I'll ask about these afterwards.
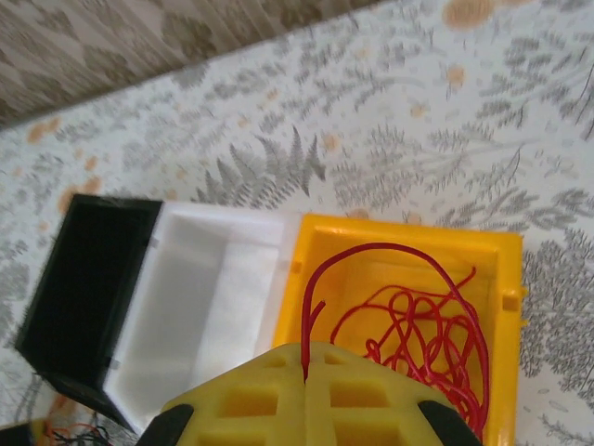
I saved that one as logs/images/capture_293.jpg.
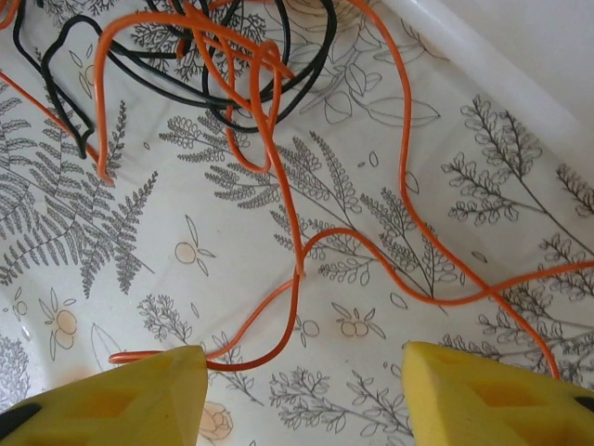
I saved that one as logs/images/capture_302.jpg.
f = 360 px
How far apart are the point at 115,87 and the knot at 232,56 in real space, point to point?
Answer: about 4.8cm
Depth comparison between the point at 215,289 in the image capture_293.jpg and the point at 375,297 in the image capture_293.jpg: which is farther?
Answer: the point at 215,289 in the image capture_293.jpg
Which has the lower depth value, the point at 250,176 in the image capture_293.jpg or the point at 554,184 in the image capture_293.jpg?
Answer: the point at 554,184 in the image capture_293.jpg
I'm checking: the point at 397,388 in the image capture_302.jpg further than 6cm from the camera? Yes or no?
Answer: yes
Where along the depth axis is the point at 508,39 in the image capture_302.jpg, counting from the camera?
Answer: about 6.6cm
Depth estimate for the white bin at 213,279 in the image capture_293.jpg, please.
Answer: about 32.5cm
